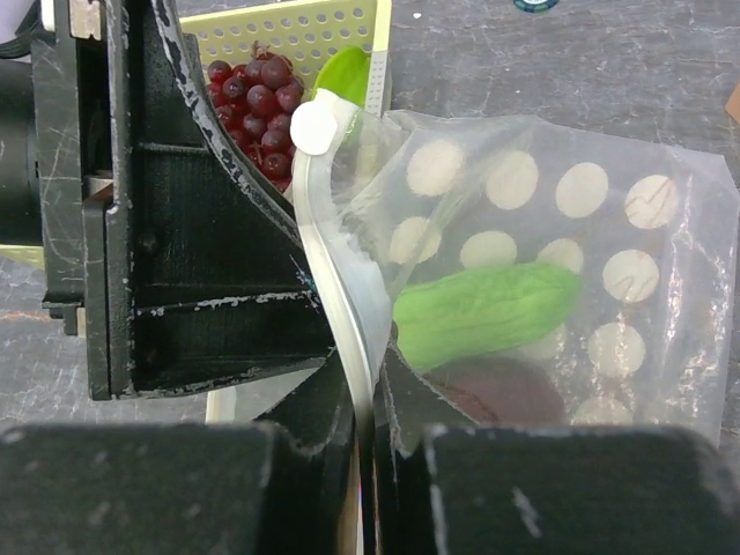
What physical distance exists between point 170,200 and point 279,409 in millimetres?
63

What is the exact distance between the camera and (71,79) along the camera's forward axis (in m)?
0.107

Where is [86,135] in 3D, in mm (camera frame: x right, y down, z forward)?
(-64, -32, 111)

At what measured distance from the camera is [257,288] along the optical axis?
5.36 inches

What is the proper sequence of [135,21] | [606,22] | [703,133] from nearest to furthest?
[135,21] → [703,133] → [606,22]

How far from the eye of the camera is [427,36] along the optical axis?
44.9cm

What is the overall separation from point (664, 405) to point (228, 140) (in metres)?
0.280

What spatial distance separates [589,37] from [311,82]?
234 millimetres

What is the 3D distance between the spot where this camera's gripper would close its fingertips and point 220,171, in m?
0.062

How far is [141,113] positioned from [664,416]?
29.8 cm

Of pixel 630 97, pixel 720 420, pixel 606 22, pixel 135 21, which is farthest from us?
pixel 606 22

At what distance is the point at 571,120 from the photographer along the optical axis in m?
0.377

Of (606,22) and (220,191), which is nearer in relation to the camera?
(220,191)

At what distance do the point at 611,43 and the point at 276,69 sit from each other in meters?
0.267

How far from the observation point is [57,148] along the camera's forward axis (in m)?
0.109

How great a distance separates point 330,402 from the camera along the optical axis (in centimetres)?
8.8

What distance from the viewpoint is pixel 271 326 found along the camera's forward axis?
5.57 inches

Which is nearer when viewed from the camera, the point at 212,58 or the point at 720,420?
the point at 720,420

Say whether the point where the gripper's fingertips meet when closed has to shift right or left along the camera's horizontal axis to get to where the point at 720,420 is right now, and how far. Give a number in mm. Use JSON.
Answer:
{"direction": "right", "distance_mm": 196}

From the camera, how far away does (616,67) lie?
1.274 feet

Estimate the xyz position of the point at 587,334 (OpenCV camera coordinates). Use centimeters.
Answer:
(12.8, 3.4, 29.3)

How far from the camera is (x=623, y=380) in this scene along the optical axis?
0.286 metres

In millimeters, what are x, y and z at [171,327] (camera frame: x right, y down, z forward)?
(-51, 13, 129)

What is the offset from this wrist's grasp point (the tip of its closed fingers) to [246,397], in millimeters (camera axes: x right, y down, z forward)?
(-55, 38, 79)

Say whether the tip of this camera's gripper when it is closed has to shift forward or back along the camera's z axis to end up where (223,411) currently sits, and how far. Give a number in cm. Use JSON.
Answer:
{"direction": "forward", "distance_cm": 7.5}

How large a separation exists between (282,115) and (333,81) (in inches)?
1.85

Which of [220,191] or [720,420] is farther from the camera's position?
[720,420]
